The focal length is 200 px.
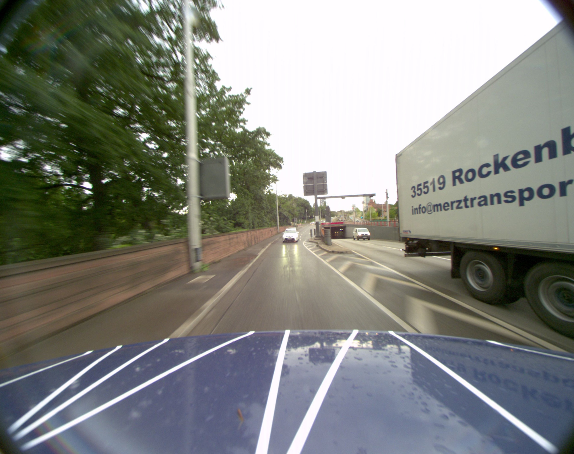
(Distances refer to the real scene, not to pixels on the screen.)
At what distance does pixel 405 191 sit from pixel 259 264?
686 centimetres

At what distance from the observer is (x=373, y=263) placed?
8.92m

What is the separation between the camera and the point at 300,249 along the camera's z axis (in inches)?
631

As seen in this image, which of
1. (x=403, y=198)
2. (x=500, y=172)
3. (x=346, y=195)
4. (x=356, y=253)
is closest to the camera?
(x=500, y=172)

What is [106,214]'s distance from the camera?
476 inches

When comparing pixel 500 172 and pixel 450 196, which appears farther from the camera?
pixel 450 196

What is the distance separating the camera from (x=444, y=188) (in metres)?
4.62

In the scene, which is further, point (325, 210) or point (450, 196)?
point (325, 210)

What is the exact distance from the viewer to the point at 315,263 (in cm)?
954

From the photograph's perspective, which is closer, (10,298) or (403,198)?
(10,298)

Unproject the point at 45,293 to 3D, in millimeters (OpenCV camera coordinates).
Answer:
(-3471, 917, 2887)

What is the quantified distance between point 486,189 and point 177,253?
7.69 m

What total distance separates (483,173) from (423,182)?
183 centimetres

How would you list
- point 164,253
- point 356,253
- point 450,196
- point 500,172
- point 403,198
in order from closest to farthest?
point 500,172 → point 450,196 → point 164,253 → point 403,198 → point 356,253

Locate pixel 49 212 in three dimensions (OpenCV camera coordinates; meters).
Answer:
(-11.14, -0.81, 9.42)

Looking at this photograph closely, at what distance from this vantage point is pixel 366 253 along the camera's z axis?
494 inches

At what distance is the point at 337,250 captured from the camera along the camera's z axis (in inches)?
509

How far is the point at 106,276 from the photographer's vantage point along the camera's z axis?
12.6 feet

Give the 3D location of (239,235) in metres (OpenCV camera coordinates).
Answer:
(-3.45, 0.46, 14.29)

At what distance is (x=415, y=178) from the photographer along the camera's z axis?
5.85 m

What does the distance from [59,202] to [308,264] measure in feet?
101

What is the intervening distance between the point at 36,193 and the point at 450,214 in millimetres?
12451

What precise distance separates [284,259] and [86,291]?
838 cm
